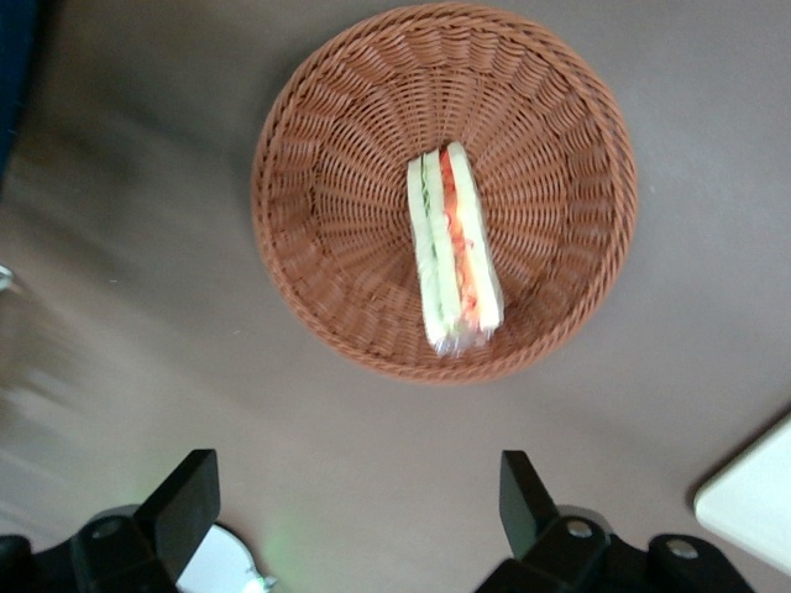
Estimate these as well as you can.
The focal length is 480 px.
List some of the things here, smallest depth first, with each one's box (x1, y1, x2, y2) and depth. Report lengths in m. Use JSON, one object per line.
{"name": "wrapped sandwich", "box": [407, 142, 503, 356], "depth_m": 0.328}
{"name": "brown wicker basket", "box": [252, 4, 637, 384], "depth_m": 0.377}
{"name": "white plastic object", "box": [695, 414, 791, 574], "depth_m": 0.498}

